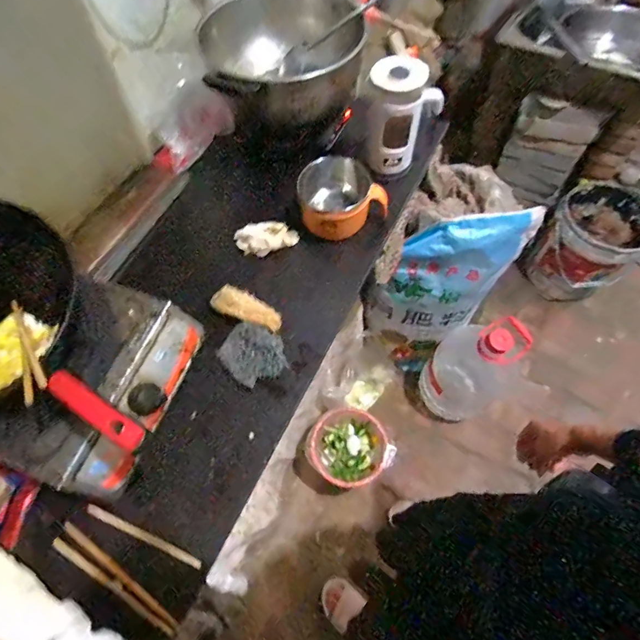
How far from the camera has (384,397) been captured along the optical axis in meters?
1.367

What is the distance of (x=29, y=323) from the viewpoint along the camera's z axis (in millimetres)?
579

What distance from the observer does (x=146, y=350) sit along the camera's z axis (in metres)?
0.603

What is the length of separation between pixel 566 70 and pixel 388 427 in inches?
46.85

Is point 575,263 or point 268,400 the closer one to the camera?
point 268,400

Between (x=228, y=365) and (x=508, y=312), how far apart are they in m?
1.295

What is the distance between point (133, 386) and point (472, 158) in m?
1.670

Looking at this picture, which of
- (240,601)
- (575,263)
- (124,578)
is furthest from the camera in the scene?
(575,263)

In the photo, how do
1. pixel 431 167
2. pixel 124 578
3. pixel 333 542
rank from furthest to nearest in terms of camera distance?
pixel 333 542 > pixel 431 167 > pixel 124 578

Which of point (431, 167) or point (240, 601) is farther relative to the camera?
point (240, 601)

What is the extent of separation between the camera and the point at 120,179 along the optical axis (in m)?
0.883

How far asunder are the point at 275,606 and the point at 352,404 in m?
0.606

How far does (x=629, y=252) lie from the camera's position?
119.1 centimetres

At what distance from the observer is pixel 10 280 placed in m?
0.599

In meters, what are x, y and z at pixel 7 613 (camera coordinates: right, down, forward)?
(-0.345, 0.324, 0.442)

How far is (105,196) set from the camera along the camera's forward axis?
0.876 metres

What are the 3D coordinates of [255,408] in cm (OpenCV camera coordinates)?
(-10.6, 14.4, 64.9)

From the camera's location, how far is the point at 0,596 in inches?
17.76

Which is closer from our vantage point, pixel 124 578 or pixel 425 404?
pixel 124 578

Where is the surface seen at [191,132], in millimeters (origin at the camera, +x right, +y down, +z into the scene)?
(-302, -441, 940)

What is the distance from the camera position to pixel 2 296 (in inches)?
23.65

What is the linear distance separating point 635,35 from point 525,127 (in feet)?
1.364

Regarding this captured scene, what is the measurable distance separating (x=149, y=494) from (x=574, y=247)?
1.350 m
